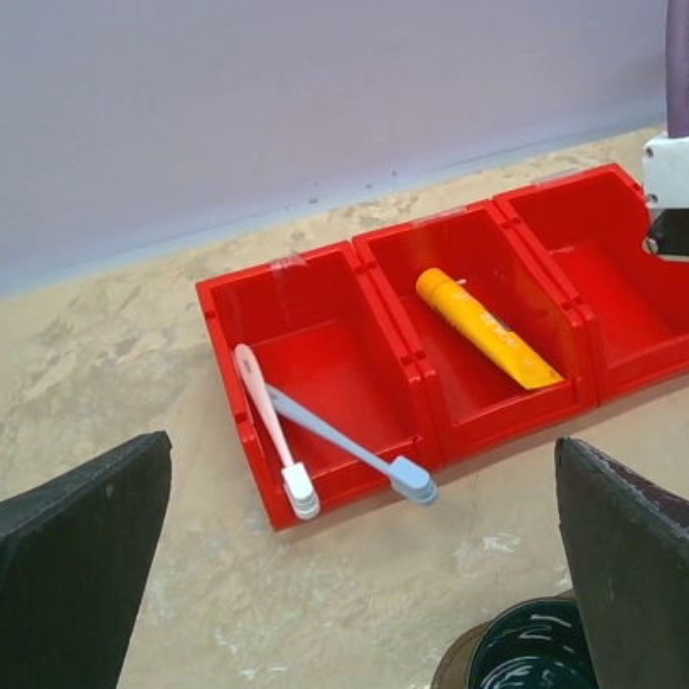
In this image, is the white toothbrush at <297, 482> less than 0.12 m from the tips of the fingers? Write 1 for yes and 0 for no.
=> 0
